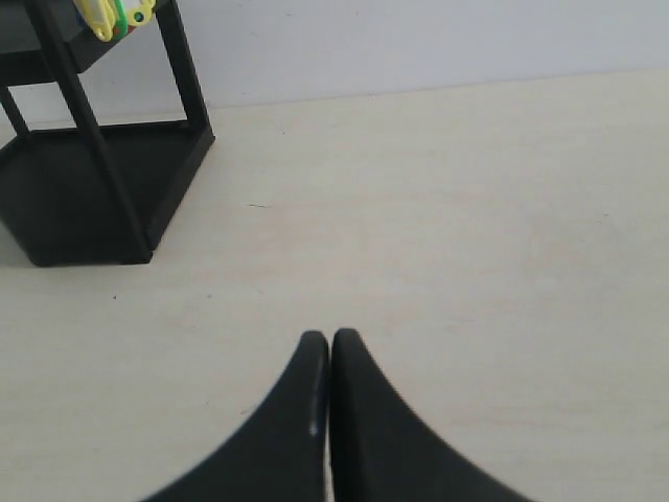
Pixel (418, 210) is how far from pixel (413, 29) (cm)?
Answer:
Around 26.2 cm.
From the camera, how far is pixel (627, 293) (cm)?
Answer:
Maybe 35.0 cm.
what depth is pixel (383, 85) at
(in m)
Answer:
0.643 m.
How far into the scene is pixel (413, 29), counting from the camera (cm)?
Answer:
Around 60.1 cm.
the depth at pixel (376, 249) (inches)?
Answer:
Maybe 16.4 in.
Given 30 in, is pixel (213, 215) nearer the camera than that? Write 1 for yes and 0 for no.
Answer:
1
